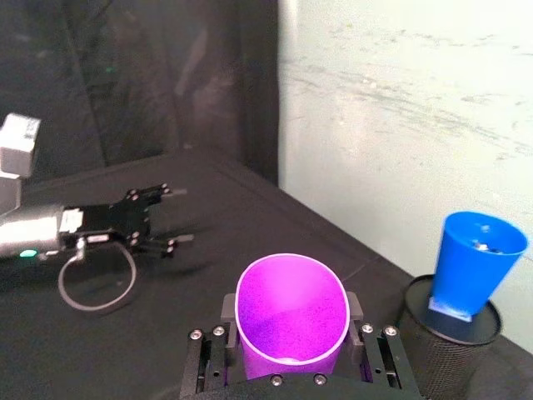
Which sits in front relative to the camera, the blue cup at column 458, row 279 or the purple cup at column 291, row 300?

the purple cup

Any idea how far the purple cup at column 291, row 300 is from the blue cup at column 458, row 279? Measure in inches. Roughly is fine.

about 7in

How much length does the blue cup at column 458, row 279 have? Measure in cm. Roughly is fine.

about 10cm

